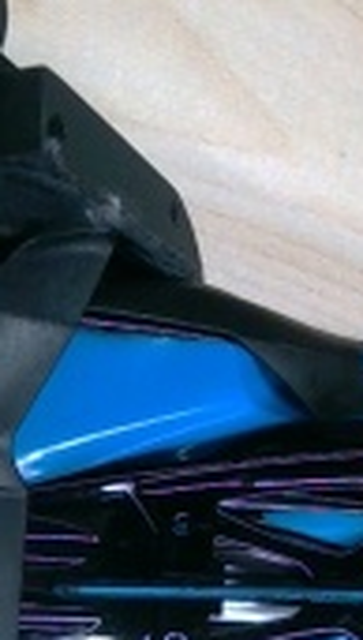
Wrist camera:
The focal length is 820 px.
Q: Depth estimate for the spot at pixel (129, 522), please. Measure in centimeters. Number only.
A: 7.3
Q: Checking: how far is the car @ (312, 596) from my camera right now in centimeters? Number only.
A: 7.6
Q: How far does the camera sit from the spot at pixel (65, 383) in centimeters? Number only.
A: 7.4
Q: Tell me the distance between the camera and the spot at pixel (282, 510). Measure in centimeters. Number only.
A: 7.8
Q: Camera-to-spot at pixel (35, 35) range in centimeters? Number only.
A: 12.1
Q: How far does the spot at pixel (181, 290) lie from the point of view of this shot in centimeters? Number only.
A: 8.6
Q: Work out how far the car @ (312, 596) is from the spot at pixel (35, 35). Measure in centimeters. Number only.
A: 8.5
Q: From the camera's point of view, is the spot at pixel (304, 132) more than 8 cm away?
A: Yes.
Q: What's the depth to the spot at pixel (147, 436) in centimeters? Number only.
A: 7.6
